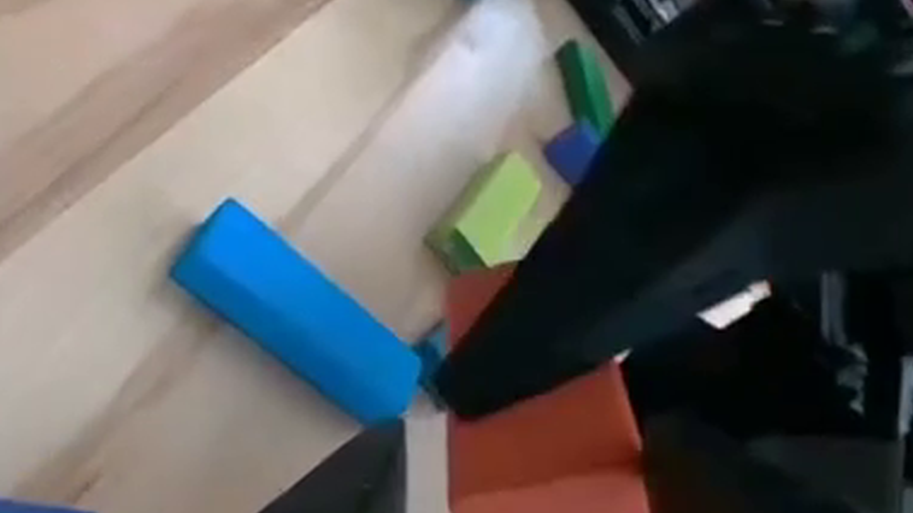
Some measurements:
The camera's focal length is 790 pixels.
If the photo were rotated 180 degrees, which side of the orange-red block located at (545,485) would the blue block located at (239,270) be on, right or left? -> right
If the blue block located at (239,270) got shoved toward the green block located at (470,237), would it move to the right from the camera's view? -> yes
Does the blue block located at (239,270) fail to be farther from the lens than the orange-red block located at (545,485)? -> no
A scanner reads this picture one horizontal line at a time, beginning with the bottom line. Which of the green block located at (470,237) or the orange-red block located at (545,485) does it reach first? -> the orange-red block
With +z pointing forward from the camera, does the orange-red block located at (545,485) have the lesser z coordinate compared with the green block located at (470,237)? -> yes
